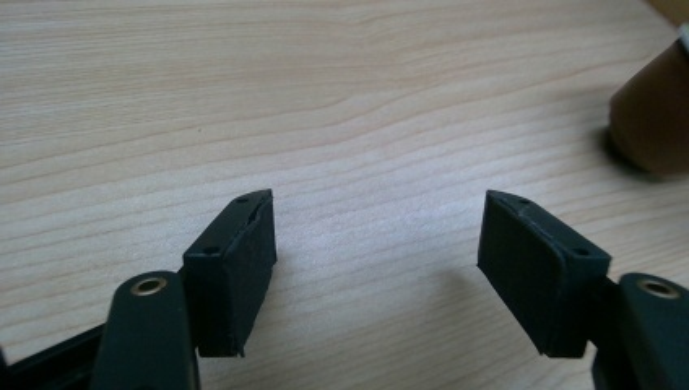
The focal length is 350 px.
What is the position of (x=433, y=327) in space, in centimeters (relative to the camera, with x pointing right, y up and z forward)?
(2.7, -4.0, 10.6)

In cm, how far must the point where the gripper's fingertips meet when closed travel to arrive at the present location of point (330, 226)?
1.6

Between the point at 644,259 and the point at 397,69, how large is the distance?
0.390ft

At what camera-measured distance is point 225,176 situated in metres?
0.127

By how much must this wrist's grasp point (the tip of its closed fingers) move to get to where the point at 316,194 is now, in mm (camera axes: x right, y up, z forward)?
(-20, 8, 12)

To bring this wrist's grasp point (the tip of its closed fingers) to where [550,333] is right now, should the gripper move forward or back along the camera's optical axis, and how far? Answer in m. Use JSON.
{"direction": "back", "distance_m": 0.044}

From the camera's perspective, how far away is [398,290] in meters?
0.111

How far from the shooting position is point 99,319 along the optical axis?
0.101 m

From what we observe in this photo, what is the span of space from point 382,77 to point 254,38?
0.206 ft

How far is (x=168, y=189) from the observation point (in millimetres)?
123

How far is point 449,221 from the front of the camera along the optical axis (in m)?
0.124

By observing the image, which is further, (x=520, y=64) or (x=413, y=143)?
(x=520, y=64)

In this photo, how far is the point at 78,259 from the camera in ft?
0.357

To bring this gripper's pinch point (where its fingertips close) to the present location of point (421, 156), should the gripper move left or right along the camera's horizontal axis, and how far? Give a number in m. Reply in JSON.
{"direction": "right", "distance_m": 0.020}

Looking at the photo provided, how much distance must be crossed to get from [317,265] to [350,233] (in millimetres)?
16

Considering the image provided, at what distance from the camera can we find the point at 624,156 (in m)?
0.144

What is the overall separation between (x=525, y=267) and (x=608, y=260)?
1.6cm

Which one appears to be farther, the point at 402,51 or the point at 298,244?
the point at 402,51

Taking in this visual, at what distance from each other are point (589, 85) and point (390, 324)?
147 millimetres

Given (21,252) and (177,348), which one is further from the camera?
(21,252)

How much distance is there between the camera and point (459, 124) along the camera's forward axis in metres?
0.146

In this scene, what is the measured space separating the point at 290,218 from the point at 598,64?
16.9 cm

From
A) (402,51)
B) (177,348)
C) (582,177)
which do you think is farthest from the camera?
(402,51)

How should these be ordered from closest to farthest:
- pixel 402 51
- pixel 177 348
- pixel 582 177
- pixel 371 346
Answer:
pixel 177 348 → pixel 371 346 → pixel 582 177 → pixel 402 51

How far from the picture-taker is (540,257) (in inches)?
2.78

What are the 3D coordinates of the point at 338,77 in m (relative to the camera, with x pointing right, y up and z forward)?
(-0.003, 0.052, 0.155)

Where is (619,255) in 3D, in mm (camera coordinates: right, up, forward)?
(95, -21, 121)
